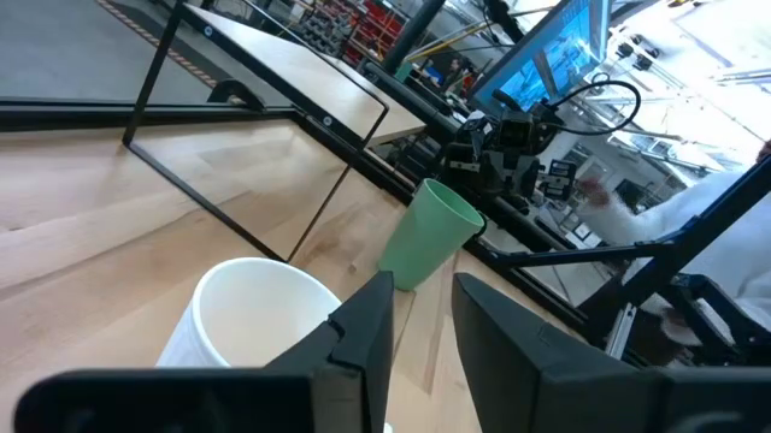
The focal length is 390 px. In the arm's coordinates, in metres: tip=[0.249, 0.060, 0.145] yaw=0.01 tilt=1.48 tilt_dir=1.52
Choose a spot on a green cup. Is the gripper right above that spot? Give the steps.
Green cup: pixel (440, 221)
Spot straight below the gripper: below the image
Error right in the image ≈ 0.141 m
Error up in the image ≈ 0.378 m
Image right, in the arm's axes = (cos(yaw), sin(yaw)) = (cos(0.01), sin(0.01)) = (1.000, 0.010)
Image up, in the arm's axes = (-sin(yaw), cos(yaw)) = (-0.010, 1.000)
Move = error right × image right + error up × image up = 0.141 × (1.000, 0.010) + 0.378 × (-0.010, 1.000) = (0.137, 0.379) m
Target = tip + move = (0.249, 0.060) + (0.137, 0.379) = (0.386, 0.439) m
Length of the move = √(0.137² + 0.379²) = 0.403 m
Lined up (within 0.02 m)? 0.403 ≥ 0.02, so no
